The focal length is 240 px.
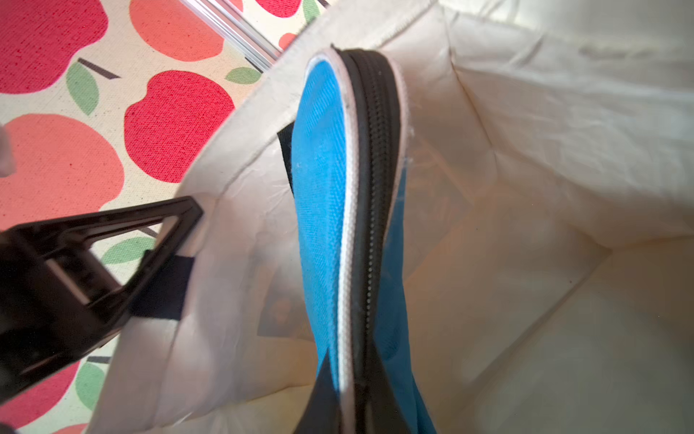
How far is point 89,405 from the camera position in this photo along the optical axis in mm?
339

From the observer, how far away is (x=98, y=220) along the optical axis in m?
0.132

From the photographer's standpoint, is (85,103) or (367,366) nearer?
(367,366)

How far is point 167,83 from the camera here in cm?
40.6

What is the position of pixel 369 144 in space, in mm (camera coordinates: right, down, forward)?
(6, -18, 70)

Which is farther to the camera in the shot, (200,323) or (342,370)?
(200,323)

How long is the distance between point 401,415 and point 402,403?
26 millimetres

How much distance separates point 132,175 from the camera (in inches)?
14.86

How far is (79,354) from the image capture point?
125 mm

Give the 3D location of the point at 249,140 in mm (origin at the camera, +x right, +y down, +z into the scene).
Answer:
(-61, -41, 152)

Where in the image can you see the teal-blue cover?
[318,188]

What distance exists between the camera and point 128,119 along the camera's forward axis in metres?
0.379

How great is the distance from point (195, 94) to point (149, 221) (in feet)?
1.223

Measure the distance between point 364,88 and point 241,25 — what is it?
510mm

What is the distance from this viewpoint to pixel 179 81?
0.415 meters

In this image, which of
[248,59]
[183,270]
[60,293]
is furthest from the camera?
[248,59]

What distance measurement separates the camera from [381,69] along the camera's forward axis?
0.246ft

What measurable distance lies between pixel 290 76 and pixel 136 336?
0.175 metres
